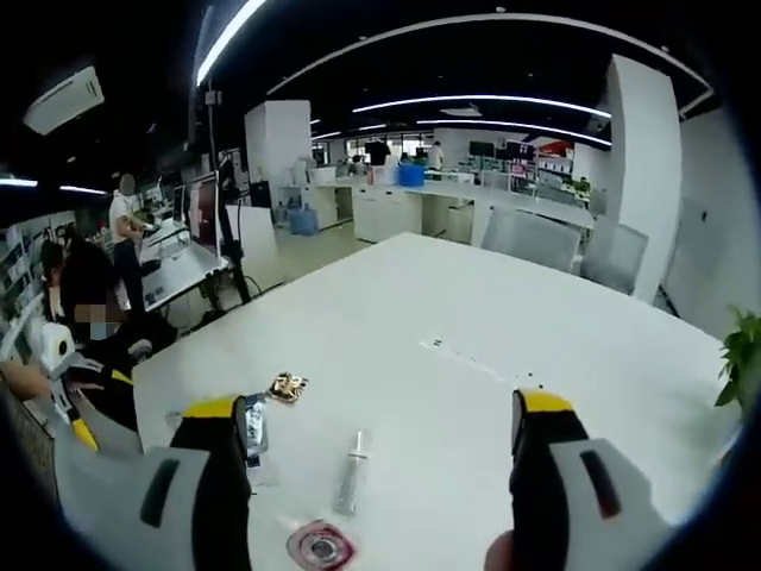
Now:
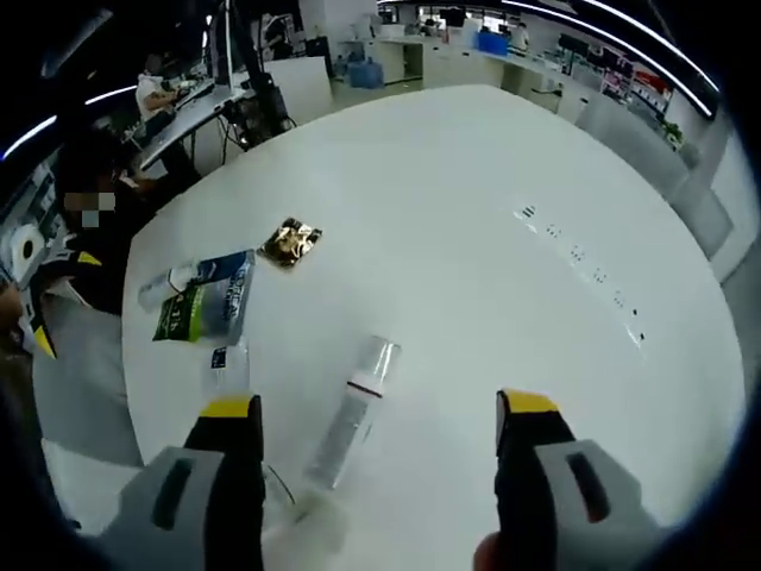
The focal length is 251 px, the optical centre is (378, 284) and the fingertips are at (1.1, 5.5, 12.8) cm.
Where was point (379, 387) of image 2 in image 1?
[364, 453]
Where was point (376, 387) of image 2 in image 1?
[362, 453]
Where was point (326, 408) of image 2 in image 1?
[334, 472]
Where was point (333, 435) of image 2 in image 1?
[347, 483]
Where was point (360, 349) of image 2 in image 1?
[349, 439]
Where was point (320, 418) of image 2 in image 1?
[331, 478]
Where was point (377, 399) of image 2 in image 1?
[364, 460]
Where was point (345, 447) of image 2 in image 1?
[353, 487]
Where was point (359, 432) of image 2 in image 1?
[359, 478]
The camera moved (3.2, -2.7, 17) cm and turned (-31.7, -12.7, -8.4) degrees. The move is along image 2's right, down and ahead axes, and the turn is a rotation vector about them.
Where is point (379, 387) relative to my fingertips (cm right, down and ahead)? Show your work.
Same point in image 1: (364, 453)
Lens distortion: too large to triangulate
Depth by eye ≈ 16.6 cm
Right of the camera ≈ 0.1 cm
Down from the camera ≈ 7.2 cm
Offset = (right, down, depth) − fingertips = (0.1, 7.2, 16.6) − (1.1, 5.5, 12.8) = (-1.0, 1.7, 3.8) cm
If I closed now, would that point be between the fingertips? no
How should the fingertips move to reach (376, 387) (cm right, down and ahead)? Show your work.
Same point in image 1: (362, 453)
Lens distortion: too large to triangulate
Depth by eye ≈ 16.5 cm
Right of the camera ≈ -0.1 cm
Down from the camera ≈ 7.2 cm
Offset = (right, down, depth) − fingertips = (-0.1, 7.2, 16.5) − (1.1, 5.5, 12.8) = (-1.2, 1.7, 3.7) cm
If I closed now, would that point be between the fingertips? no
